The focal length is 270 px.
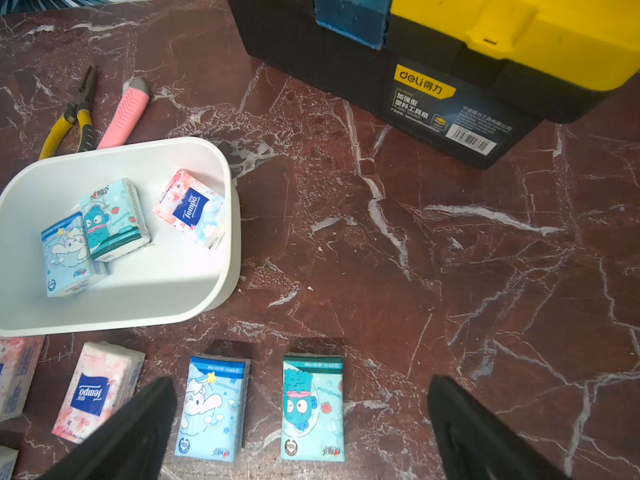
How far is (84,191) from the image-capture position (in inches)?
12.08

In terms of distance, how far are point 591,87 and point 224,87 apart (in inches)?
13.98

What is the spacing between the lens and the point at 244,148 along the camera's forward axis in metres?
0.324

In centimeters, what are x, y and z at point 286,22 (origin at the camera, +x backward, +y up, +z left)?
(-26.7, 20.5, 3.5)

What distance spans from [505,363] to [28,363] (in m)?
0.471

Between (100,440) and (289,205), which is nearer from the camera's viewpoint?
(100,440)

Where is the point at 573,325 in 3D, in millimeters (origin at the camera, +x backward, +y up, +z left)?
(-263, -72, -227)

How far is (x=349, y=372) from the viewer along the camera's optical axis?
25.9cm

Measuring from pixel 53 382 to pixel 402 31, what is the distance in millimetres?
450

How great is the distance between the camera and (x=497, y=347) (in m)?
0.261

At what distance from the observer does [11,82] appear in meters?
0.372

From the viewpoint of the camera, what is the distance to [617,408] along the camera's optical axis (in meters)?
0.246

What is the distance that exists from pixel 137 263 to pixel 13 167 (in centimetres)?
24.5

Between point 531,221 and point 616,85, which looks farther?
point 531,221

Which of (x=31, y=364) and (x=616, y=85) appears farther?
(x=31, y=364)

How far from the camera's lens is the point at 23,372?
255mm

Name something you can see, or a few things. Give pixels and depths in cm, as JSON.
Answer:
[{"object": "white storage box", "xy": [89, 322], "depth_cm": 22.2}]

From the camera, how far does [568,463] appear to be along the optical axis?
23.8 centimetres
